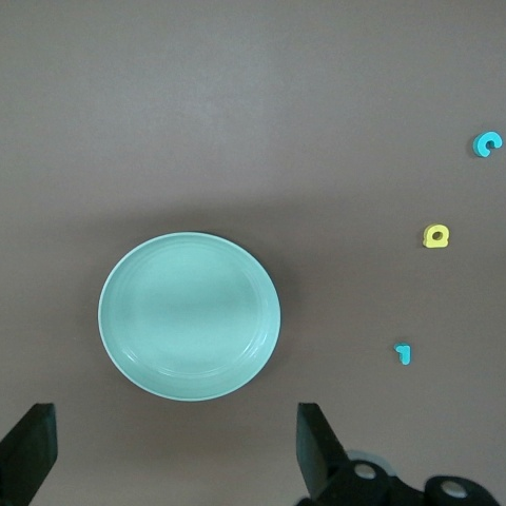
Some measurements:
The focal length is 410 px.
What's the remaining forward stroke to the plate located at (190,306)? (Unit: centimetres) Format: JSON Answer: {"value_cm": 29.7}
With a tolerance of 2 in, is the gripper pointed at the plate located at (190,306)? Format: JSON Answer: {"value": true}
